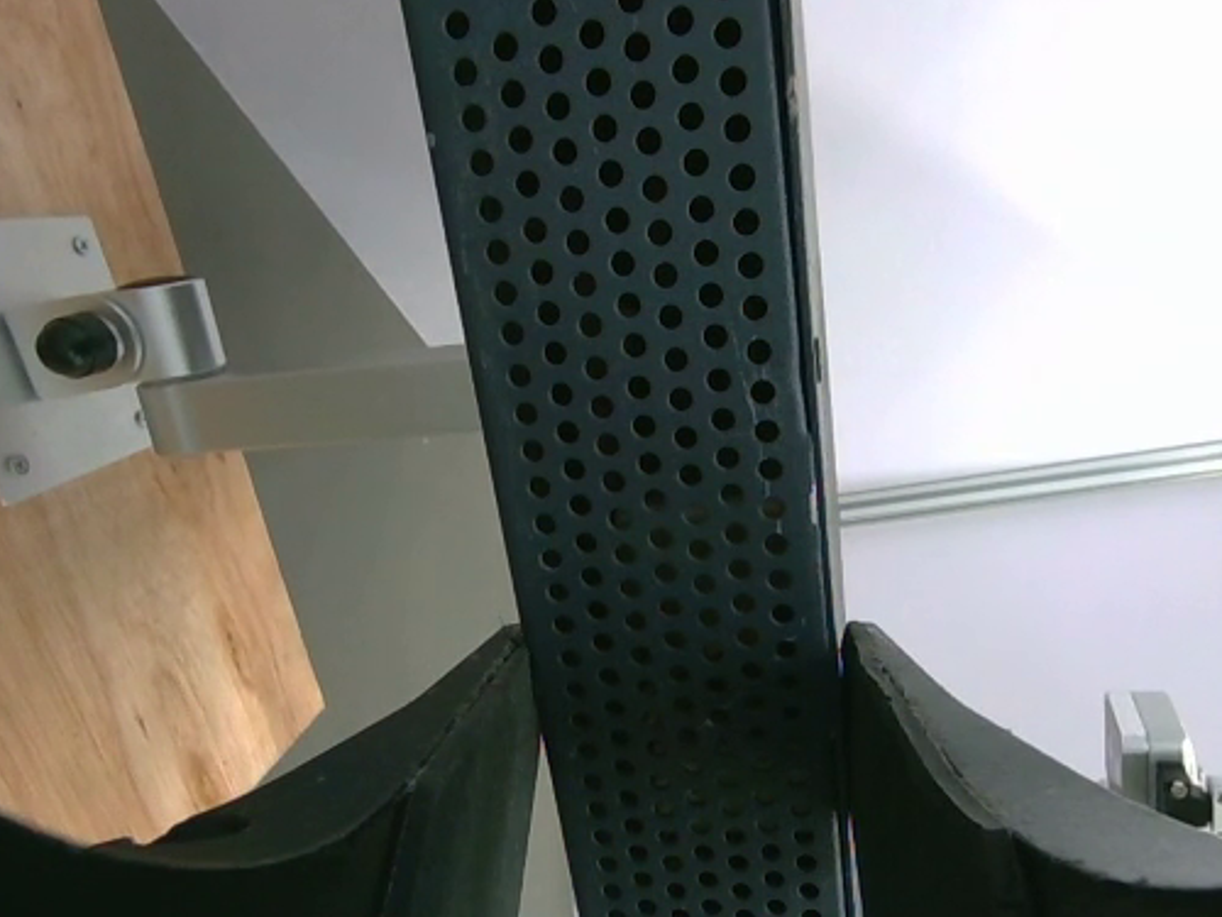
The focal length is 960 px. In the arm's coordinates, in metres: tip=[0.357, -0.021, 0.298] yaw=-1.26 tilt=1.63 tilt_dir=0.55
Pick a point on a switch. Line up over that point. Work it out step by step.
Switch: at (646, 301)
Going straight down, the gripper lands: left of the picture
Error right in the picture ≈ -0.057 m (as if seen from straight overhead; perspective puts the point's pixel right of the landing spot)
Error up in the picture ≈ -0.002 m
Picture right, in the arm's axes = (cos(yaw), sin(yaw)) = (cos(-1.26), sin(-1.26)) = (0.306, -0.952)
Picture up, in the arm's axes = (-sin(yaw), cos(yaw)) = (0.952, 0.306)
Move = error right × picture right + error up × picture up = -0.057 × (0.306, -0.952) + (-0.002) × (0.952, 0.306) = (-0.019, 0.054) m
Goal = tip + move = (0.357, -0.021) + (-0.019, 0.054) = (0.338, 0.033) m
Distance to move = √((-0.019)² + 0.054²) = 0.057 m
Lined up before the move (within 0.02 m)? 0.057 ≥ 0.02, so no
